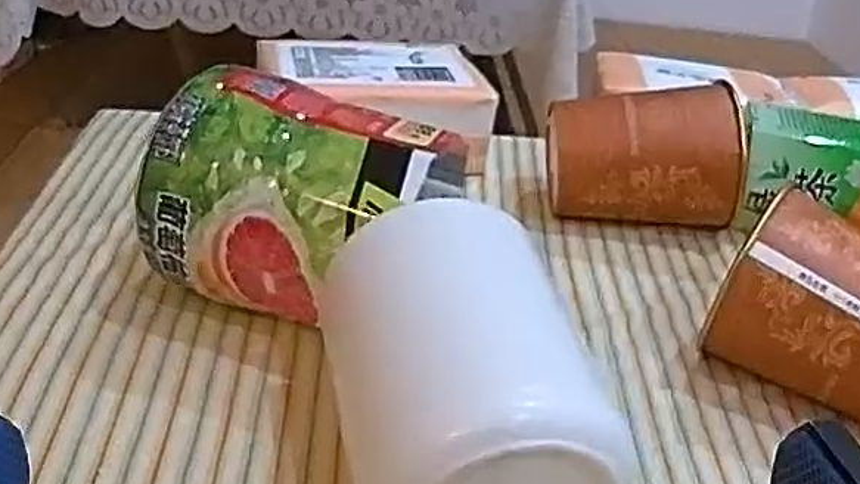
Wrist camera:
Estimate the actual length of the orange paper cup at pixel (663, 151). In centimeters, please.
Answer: About 8.9 cm.
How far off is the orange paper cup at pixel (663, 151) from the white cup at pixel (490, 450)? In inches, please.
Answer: It comes to 9.0 in.
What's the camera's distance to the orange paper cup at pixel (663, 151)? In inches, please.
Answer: 15.4 in.
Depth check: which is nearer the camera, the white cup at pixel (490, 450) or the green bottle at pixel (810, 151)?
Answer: Closer: the white cup
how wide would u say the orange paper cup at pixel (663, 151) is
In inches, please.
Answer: About 2.3 in.
